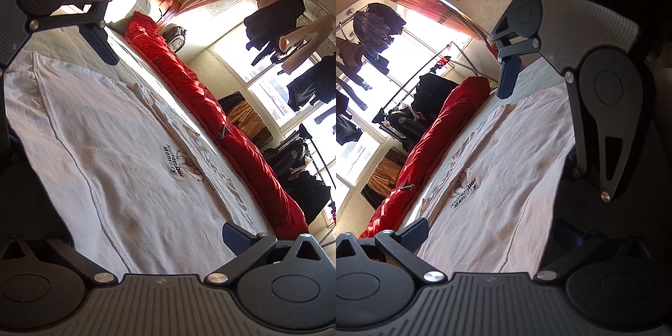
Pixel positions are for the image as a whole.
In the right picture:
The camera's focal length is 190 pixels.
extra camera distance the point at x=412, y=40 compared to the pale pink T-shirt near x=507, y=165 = 2.07 m
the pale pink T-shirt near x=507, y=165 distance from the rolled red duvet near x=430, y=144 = 0.72 m
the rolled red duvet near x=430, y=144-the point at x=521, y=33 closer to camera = The point at x=521, y=33
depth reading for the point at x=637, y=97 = 0.07 m
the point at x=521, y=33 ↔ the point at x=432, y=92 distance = 2.14 m
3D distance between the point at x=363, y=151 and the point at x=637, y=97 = 2.77 m
